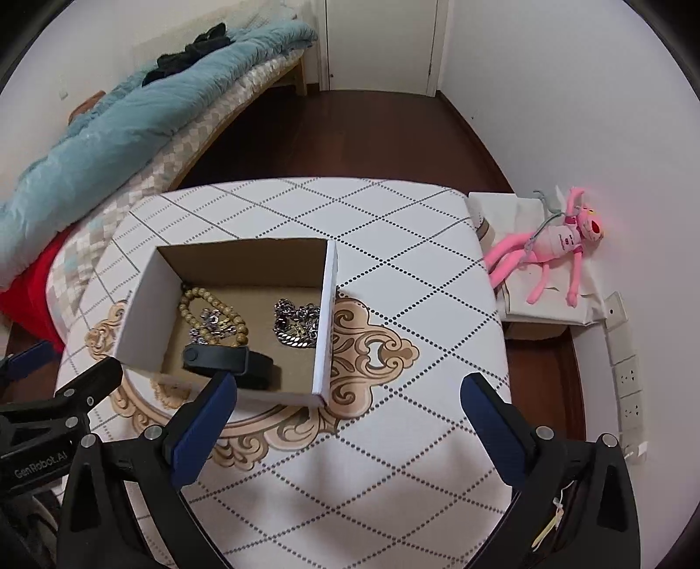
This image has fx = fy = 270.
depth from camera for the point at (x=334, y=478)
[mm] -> Around 179 millimetres.
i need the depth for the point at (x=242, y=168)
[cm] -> Around 110.9 centimetres.
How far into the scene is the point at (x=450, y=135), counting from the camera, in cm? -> Around 130.0 centimetres.
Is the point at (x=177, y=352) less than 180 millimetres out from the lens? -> No.
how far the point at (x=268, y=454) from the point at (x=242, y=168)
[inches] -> Around 49.6 inches.
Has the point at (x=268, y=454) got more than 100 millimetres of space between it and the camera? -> Yes.
